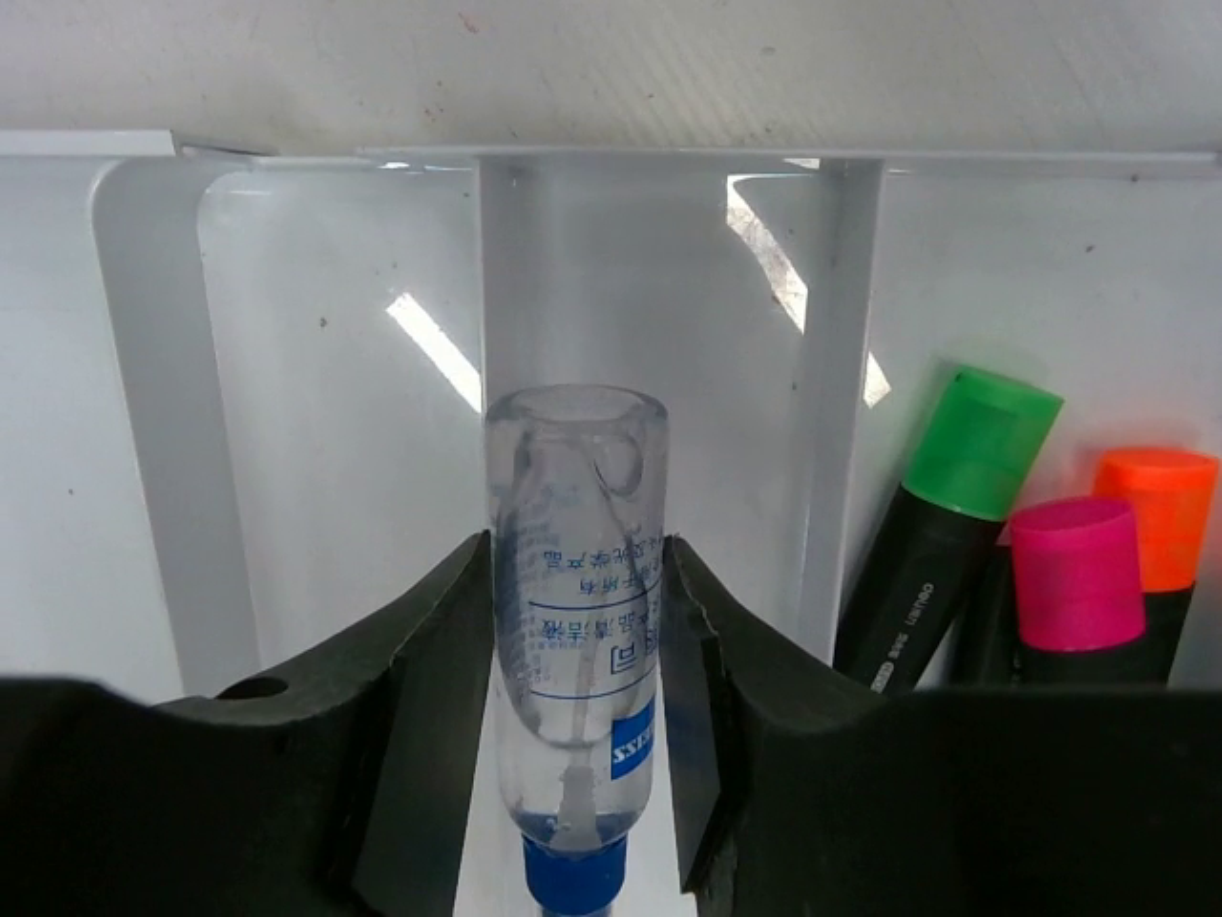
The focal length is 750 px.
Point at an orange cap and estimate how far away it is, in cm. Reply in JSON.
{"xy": [1165, 482], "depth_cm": 17.4}
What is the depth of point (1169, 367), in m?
0.181
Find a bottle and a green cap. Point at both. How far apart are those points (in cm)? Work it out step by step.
Bottle: pixel (575, 449), depth: about 12.5 cm
Green cap: pixel (990, 421), depth: about 17.3 cm
Difference in the image plane: about 9.5 cm
Depth difference = 17.3 - 12.5 = 4.8 cm
Distance = sqrt(difference in the image plane^2 + depth difference^2) = sqrt(9.5^2 + 4.8^2) = 10.6 cm
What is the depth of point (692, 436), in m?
0.194
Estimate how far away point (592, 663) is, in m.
0.134
